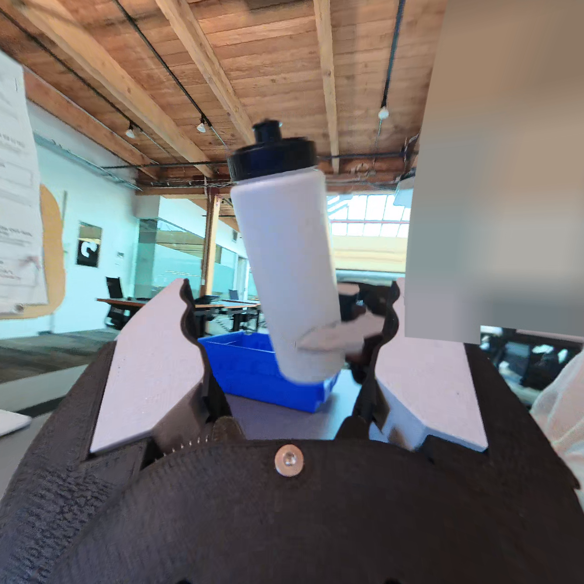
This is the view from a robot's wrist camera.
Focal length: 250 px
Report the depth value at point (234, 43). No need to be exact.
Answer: 2.52 metres
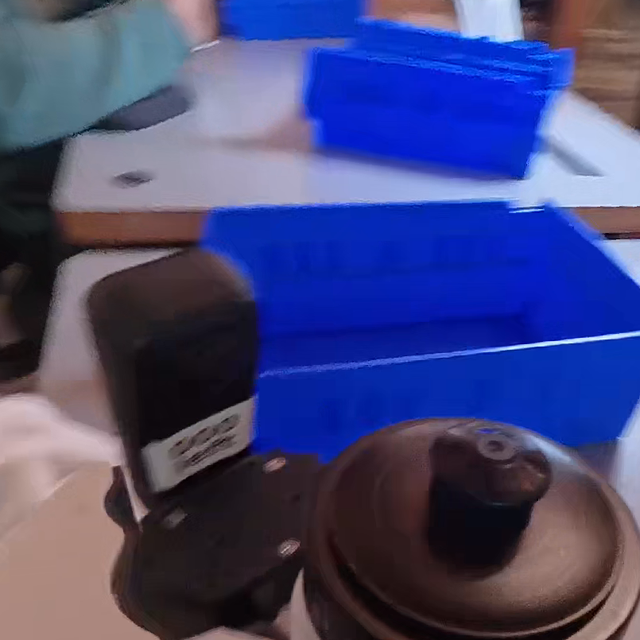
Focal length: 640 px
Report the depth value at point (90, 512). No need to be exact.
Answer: 0.11 metres
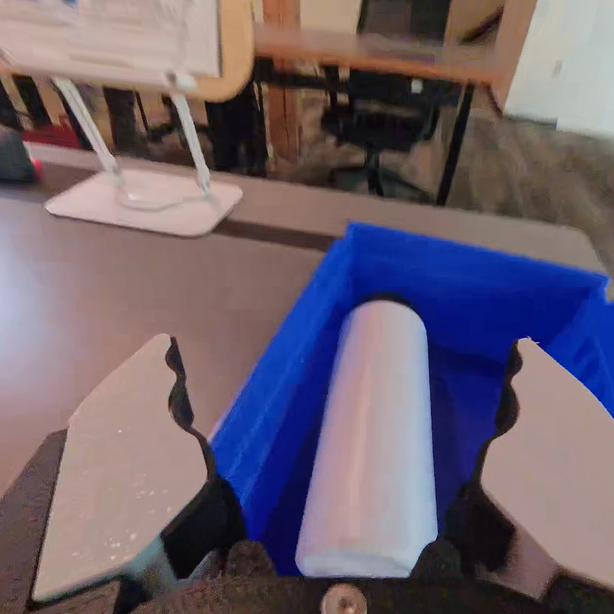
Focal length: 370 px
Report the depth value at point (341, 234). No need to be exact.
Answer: 0.53 metres
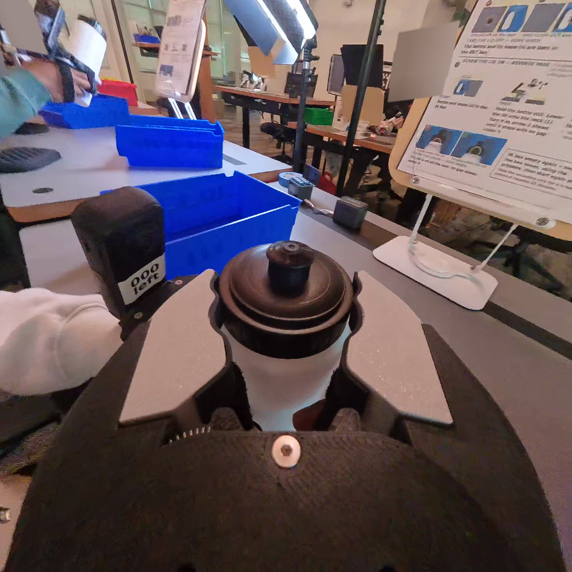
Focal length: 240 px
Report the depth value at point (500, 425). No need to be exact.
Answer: 0.06 metres
